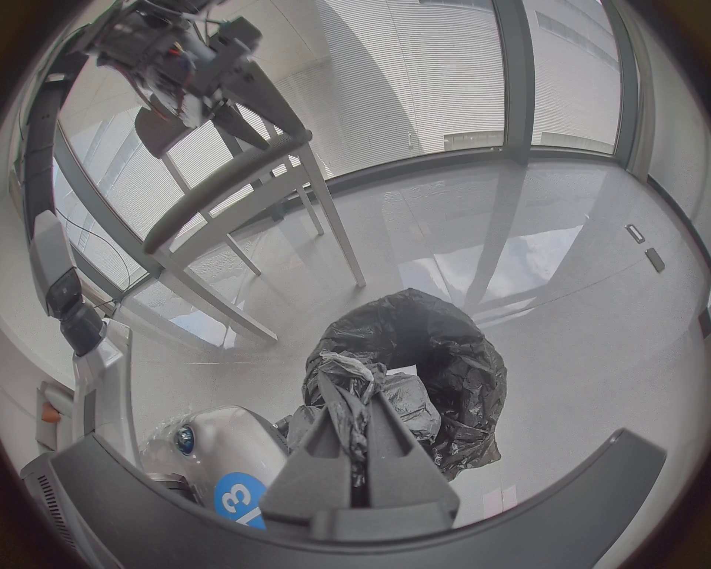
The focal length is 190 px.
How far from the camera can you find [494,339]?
1.287ft

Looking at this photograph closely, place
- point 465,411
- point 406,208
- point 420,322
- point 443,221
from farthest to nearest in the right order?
point 406,208
point 443,221
point 420,322
point 465,411

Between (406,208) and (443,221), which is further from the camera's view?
(406,208)

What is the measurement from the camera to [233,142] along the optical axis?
68.3cm

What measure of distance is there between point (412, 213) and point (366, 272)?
34.5 centimetres

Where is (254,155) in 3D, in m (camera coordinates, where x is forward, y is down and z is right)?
(0.256, -0.213, -0.164)

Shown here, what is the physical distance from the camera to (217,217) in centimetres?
27.7

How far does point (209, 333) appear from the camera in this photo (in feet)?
2.230

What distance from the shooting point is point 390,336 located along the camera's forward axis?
271 mm

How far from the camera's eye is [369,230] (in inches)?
29.66

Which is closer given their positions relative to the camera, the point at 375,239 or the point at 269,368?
the point at 269,368

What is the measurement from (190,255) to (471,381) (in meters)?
0.489

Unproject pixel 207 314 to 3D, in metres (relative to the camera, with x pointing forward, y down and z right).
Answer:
(0.755, 0.135, -0.683)

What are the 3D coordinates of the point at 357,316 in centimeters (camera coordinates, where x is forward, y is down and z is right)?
(26.8, 4.4, 0.4)

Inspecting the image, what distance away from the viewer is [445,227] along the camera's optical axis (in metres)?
0.650

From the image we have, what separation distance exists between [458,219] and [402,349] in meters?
0.607

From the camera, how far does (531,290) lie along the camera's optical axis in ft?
1.383

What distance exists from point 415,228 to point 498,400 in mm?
638

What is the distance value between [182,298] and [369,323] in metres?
1.251

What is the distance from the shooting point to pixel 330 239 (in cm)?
80.0

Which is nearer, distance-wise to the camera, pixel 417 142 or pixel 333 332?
pixel 333 332

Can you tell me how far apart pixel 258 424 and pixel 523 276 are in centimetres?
70.9

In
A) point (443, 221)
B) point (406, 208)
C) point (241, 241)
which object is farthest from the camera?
point (241, 241)
